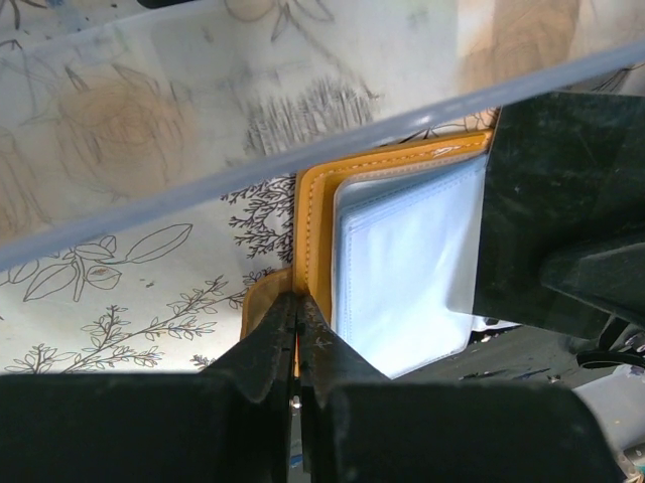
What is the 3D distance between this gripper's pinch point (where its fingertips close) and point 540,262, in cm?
8.7

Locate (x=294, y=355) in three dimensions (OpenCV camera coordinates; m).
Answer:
(-0.006, 0.025, 0.094)

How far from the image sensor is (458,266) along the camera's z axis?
0.161m

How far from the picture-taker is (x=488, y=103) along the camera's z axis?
12.5cm

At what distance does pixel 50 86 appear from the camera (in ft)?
0.273

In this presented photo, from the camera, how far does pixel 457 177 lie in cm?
13.6

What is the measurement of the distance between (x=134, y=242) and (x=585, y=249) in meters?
0.137

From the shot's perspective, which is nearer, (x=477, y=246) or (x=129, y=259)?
(x=129, y=259)

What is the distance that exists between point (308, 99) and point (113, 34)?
44 mm

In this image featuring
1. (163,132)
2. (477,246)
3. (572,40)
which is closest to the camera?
(163,132)

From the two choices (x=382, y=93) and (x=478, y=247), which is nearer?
(x=382, y=93)

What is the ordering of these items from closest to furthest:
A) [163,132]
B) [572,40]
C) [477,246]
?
[163,132] → [572,40] → [477,246]

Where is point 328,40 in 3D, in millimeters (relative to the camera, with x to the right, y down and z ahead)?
(1, -45, 97)

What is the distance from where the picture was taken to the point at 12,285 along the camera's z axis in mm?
109

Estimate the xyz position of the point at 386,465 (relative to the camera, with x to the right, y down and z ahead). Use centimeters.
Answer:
(0.4, 1.5, 3.0)

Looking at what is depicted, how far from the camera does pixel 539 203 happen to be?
14.4 cm

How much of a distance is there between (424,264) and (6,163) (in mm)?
125

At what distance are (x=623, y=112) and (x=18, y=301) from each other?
17.5 cm

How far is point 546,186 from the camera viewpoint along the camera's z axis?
0.459ft

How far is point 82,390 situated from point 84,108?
7.5 cm

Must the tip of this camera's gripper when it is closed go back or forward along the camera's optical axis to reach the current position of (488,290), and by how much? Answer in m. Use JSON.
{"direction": "forward", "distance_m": 0.018}

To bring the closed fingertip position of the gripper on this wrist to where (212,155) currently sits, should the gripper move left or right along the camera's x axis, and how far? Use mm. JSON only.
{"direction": "left", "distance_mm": 18}

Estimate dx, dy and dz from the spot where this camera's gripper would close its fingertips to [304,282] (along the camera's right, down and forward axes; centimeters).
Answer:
(0.4, -0.7, -0.6)

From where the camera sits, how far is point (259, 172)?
4.47 inches

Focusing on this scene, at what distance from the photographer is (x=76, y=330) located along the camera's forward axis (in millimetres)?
127

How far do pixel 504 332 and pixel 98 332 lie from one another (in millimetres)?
191

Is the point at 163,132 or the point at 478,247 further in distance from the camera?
the point at 478,247
